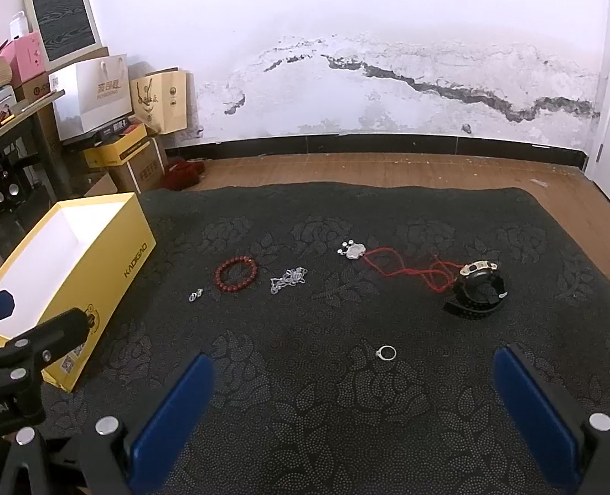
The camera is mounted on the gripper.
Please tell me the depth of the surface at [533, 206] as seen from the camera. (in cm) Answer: roughly 52.8cm
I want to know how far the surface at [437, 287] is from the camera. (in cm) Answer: roughly 41.6cm
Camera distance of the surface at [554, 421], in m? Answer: roughly 0.060m
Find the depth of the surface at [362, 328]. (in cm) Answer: roughly 38.8cm
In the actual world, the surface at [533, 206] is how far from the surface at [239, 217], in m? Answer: roughly 0.547m
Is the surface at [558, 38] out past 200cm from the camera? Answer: no
